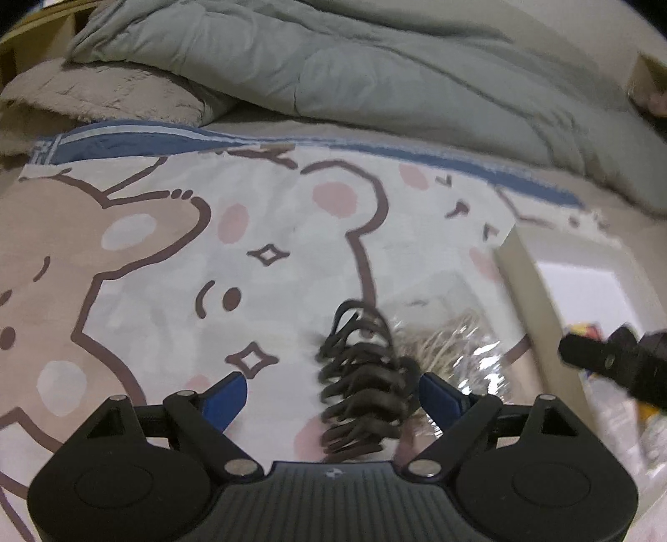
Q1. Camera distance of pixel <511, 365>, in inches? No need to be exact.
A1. About 9 in.

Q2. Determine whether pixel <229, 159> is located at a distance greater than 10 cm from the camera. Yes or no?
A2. Yes.

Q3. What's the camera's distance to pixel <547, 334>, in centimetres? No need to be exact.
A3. About 23 cm.

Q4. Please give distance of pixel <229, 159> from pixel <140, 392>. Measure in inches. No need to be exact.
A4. About 10 in.

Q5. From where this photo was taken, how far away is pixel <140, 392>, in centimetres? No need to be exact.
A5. About 18 cm.

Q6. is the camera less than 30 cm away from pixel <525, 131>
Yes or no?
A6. No.

